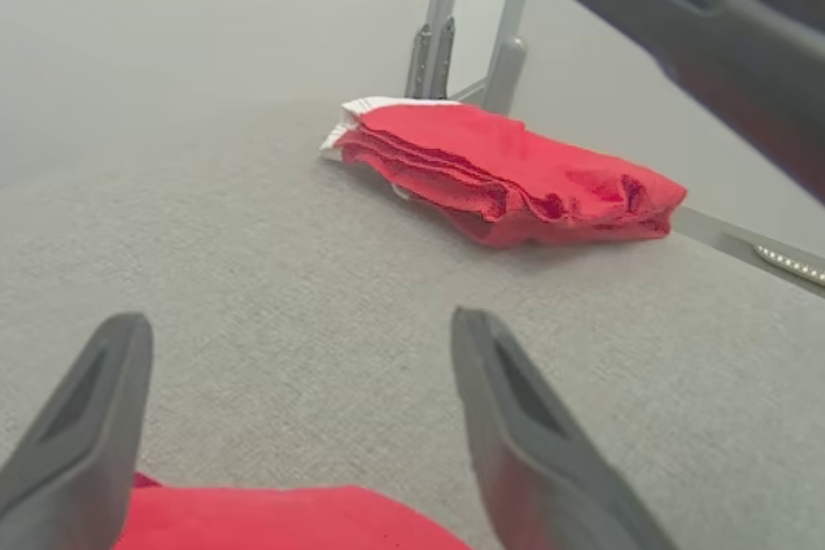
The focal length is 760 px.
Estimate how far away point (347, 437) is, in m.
0.280
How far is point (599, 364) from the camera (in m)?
0.334
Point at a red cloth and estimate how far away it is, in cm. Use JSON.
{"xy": [525, 189], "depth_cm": 37.2}
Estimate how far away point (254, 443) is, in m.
0.272
